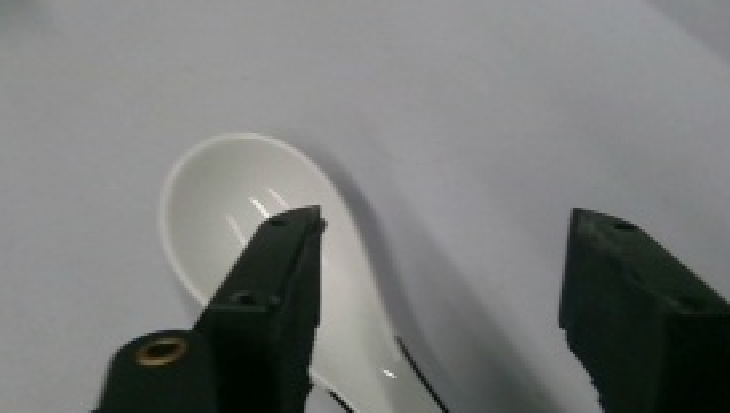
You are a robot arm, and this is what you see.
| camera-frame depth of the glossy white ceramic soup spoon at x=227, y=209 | 160 mm |
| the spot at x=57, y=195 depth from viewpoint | 180 mm |
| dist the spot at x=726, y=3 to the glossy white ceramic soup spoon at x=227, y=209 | 146 mm |
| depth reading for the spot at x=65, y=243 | 171 mm |
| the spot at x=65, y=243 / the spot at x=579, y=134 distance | 147 mm |
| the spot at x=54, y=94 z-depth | 202 mm |
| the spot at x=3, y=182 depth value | 189 mm |
